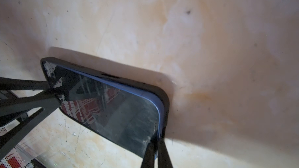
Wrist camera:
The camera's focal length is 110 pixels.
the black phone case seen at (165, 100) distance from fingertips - 4.5 cm
